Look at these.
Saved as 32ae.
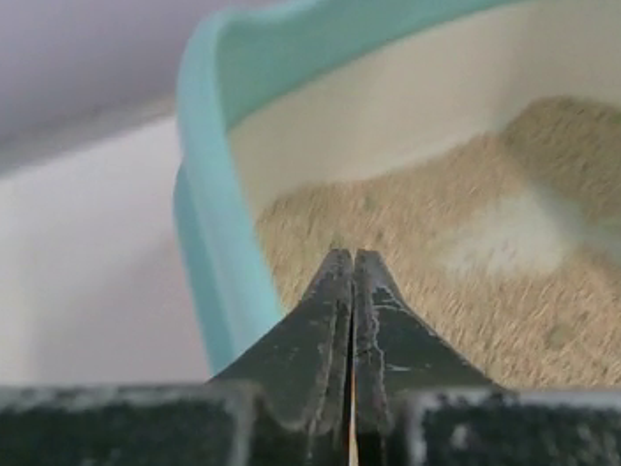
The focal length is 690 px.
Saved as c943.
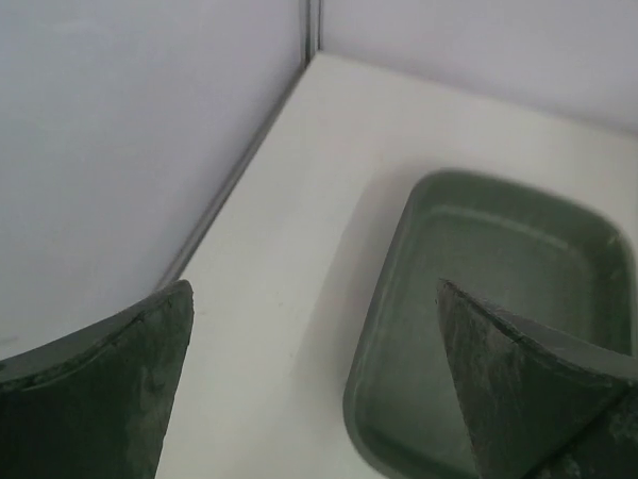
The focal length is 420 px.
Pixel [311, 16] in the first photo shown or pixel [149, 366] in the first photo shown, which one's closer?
pixel [311, 16] in the first photo shown
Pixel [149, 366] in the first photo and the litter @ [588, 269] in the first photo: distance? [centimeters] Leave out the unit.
26.2
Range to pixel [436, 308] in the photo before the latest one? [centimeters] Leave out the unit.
38.5
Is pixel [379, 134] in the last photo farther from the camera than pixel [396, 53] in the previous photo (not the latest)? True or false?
True.
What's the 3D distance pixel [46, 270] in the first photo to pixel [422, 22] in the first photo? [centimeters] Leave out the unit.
29.8
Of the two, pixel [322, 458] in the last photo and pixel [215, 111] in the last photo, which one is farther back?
pixel [215, 111] in the last photo
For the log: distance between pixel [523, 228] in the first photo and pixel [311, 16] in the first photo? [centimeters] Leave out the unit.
18.5
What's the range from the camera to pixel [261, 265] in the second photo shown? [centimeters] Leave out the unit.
50.4
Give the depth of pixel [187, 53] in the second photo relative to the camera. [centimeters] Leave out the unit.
43.2
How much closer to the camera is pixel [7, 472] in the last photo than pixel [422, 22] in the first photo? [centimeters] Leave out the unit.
31.4
